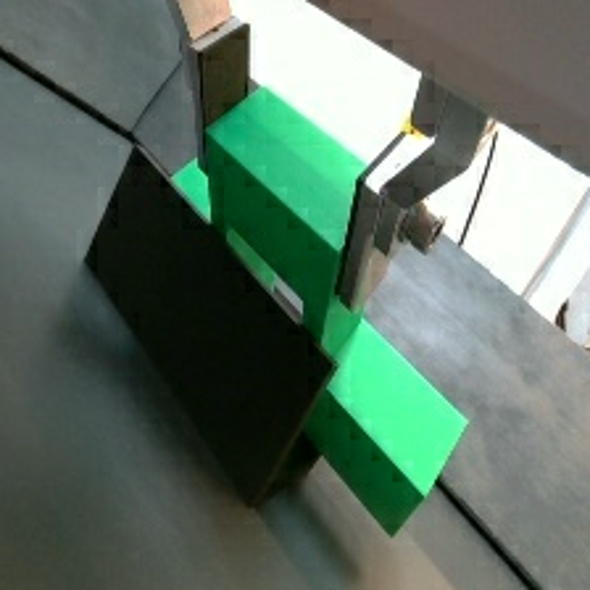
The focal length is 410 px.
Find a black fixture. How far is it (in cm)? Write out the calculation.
Location: (206, 338)
Edges: (151, 357), (259, 286)
Span in pixels = sqrt((259 - 151)^2 + (357 - 286)^2) = 129 px
Physical span ≈ 5.3 cm
Distance = focal length * physical span / span in pixels = 410 * 5.3 / 129 = 16.8 cm
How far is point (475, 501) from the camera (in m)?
0.318
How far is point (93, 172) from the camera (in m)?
0.312
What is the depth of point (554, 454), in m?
0.340
